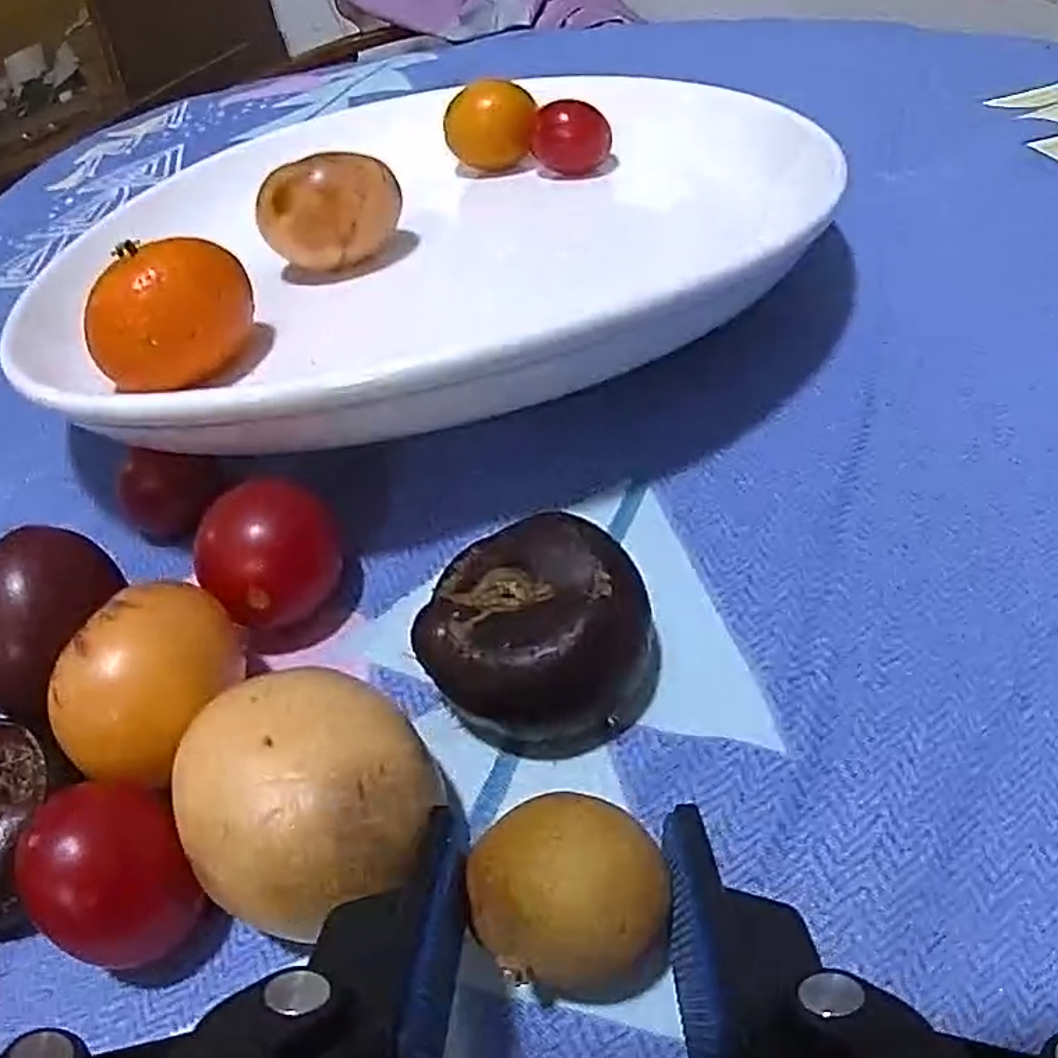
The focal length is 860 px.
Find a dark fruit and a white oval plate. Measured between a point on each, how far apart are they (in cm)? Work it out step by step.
Dark fruit: at (535, 626), depth ≈ 13.6 cm
White oval plate: at (452, 384), depth ≈ 15.0 cm
Offset in the image plane ≈ 4.6 cm
Depth offset = 15.0 - 13.6 = 1.4 cm
Total distance = √(offset in the image plane² + depth offset²) = √(4.6² + 1.4²) = 4.8 cm
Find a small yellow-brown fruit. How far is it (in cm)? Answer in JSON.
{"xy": [569, 905], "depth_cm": 10.3}
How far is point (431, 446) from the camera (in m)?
0.203
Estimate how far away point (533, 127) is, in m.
0.283
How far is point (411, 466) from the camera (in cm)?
19.9
